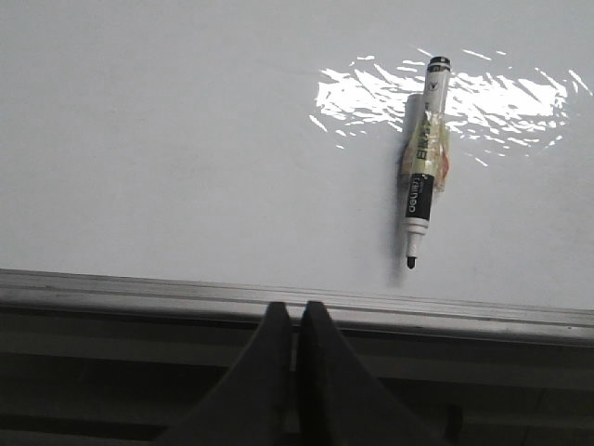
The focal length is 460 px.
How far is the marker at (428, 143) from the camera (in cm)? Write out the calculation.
Actual size ≈ 13.6 cm
Edges: (411, 268), (440, 57)
Size in the image = √((440 − 411)² + (268 − 57)²) = 213 px
Depth = focal length × actual size ÷ size in the image = 460 × 13.6 ÷ 213 = 29.4 cm
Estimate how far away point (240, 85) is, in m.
0.314
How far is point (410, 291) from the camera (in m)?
0.288
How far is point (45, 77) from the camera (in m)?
0.305
